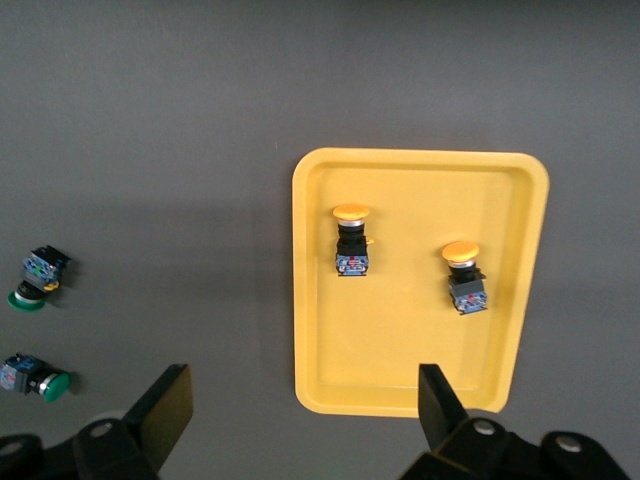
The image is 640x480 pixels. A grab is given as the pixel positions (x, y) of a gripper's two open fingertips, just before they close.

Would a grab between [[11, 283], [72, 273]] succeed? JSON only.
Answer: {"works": true}

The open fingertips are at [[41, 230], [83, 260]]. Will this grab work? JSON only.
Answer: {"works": false, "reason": "misses"}

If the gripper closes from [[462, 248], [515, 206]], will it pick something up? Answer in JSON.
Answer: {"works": false, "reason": "finger_hits_object"}

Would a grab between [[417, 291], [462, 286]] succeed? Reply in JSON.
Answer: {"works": false, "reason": "finger_hits_object"}

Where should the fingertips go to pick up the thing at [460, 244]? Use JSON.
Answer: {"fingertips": [[437, 280], [488, 267]]}

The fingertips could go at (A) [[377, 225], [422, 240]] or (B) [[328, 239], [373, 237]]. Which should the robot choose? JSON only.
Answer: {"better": "B", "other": "misses"}

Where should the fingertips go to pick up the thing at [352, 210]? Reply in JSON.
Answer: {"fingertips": [[328, 236], [374, 236]]}

